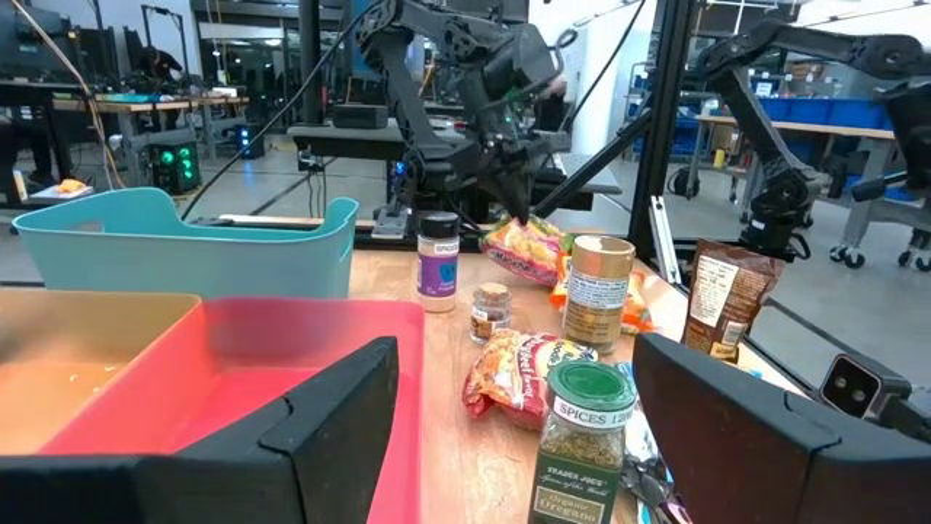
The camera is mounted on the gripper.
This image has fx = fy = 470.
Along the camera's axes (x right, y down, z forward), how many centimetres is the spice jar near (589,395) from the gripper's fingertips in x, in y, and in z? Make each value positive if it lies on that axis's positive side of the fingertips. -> [4.6, 4.1, 10.9]
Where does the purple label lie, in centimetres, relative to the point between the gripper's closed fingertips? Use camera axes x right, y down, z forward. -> [-4.5, -1.9, 42.2]
